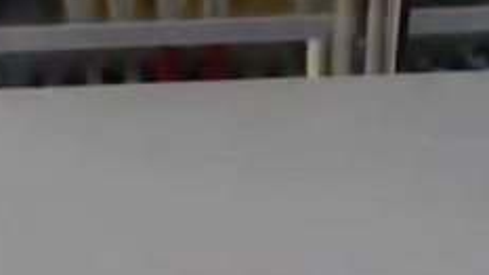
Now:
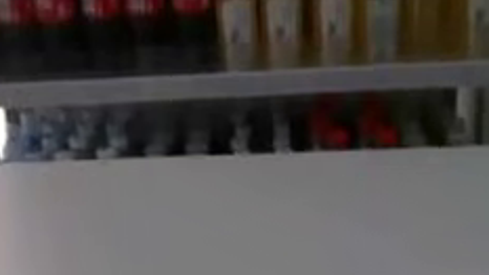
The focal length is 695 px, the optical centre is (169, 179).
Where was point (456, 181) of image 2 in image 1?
[197, 110]
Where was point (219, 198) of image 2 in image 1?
out of view
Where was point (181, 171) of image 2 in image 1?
out of view
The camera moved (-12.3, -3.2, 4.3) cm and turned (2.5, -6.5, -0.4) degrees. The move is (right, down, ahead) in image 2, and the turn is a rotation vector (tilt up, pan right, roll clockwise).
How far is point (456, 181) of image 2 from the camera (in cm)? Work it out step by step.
Same point in image 1: (197, 110)
Lens distortion: small
Corrected for the turn = (197, 110) rotated by (-2.5, 6.5, 0.4) degrees = (277, 140)
Shift in x = 277 - 456 = -179 px
Pixels from centre = 277 - 169 = 108 px
Depth = (focal length * move right - pixels from centre * move ahead) / shift = (695 * (-12.3) - 108 * 4.3) / (-179) = (-8548.5 - 464.4) / (-179) = -9012.9 / (-179) = 50.4 cm
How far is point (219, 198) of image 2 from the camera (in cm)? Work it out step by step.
Same point in image 1: out of view, so can't triangulate
Estimated depth ~ 50.5 cm
